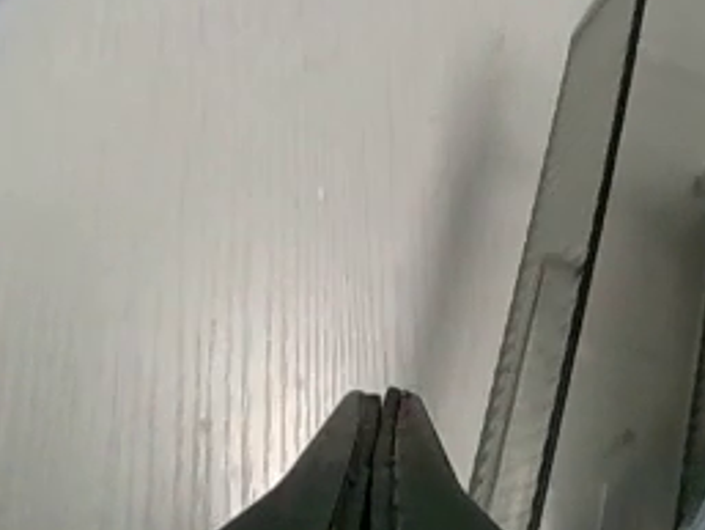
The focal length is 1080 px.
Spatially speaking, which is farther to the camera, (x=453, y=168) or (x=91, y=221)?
(x=453, y=168)

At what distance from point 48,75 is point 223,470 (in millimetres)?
118

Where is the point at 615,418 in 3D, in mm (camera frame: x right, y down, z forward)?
(74, 43, 297)

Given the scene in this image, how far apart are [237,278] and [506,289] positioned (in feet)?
0.247

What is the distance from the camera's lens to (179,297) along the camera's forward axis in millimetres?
288

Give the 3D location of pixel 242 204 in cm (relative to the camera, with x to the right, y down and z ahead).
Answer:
(-3.0, -1.6, 29.9)

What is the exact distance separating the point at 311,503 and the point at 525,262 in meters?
0.201

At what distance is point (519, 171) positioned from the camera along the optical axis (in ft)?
1.039

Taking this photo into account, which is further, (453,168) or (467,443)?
(453,168)

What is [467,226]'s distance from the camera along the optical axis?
0.308 metres

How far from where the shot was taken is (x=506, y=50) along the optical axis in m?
0.329

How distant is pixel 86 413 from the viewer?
27.4 cm

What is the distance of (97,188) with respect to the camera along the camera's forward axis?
0.294 meters

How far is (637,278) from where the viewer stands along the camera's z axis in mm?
312

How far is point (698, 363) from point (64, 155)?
0.614 ft

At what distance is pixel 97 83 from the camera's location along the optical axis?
30.3 centimetres

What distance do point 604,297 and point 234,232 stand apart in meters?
0.107

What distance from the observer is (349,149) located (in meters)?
0.310

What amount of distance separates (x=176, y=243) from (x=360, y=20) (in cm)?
8.9

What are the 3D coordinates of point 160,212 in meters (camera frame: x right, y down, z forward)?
(-0.051, -0.014, 0.294)
